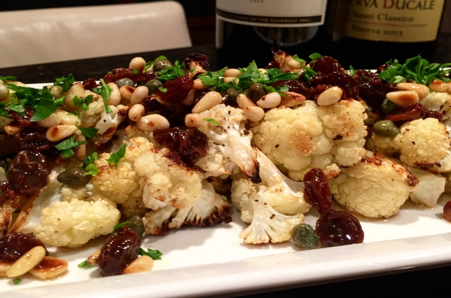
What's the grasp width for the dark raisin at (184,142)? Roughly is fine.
Around 11 mm
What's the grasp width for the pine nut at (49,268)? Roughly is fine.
Around 7 mm
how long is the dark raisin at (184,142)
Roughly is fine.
Around 20 mm
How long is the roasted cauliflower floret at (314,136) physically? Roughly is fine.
Around 42 mm
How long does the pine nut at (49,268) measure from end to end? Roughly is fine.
Around 12 mm
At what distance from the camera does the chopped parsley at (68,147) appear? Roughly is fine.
Around 211 mm
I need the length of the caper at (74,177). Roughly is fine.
Around 12 mm
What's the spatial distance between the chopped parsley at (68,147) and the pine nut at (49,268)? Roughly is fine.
Around 44 mm
